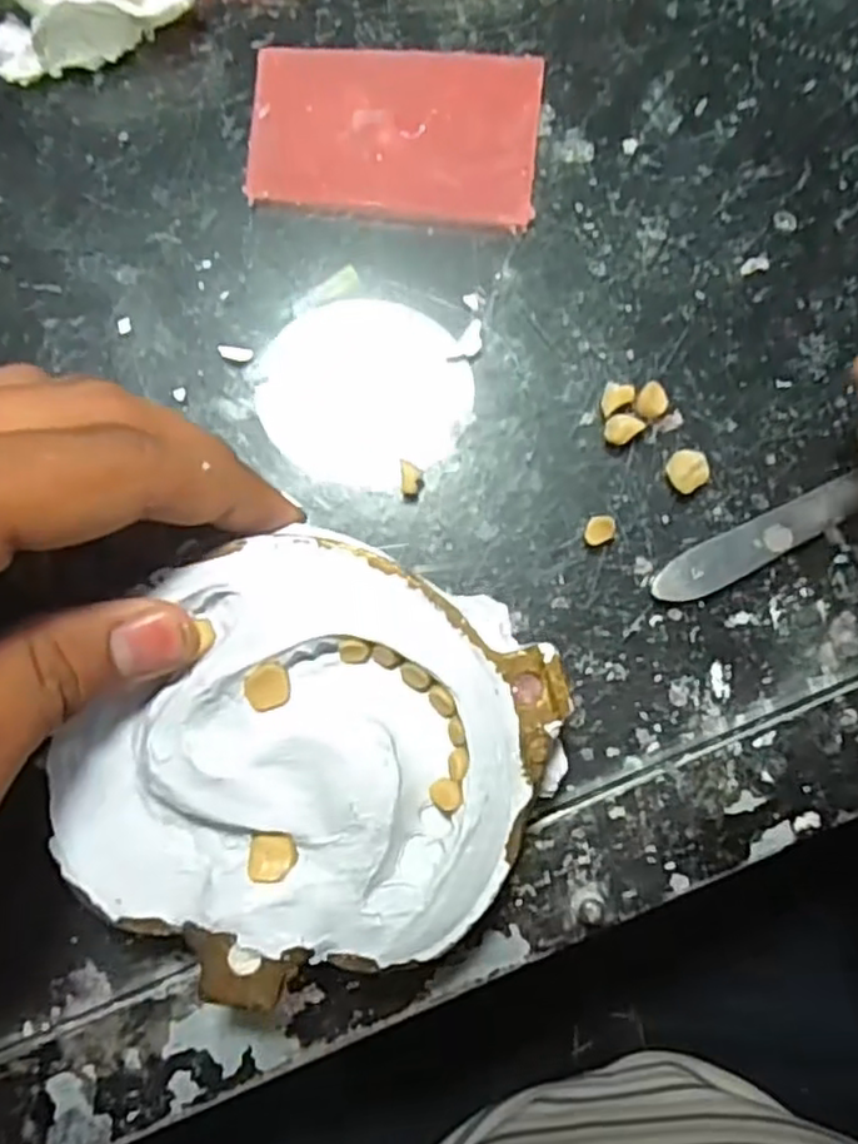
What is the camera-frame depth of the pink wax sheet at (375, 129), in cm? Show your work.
Edges: (251, 123), (538, 146)
Actual span across the line of sight ≈ 7.7 cm
Span in the image = sqrt((538 - 251)^2 + (146 - 123)^2) = 288 px
Focal length ≈ 830 px
Depth = focal length * actual span / span in the image = 830 * 7.7 / 288 = 22.2 cm
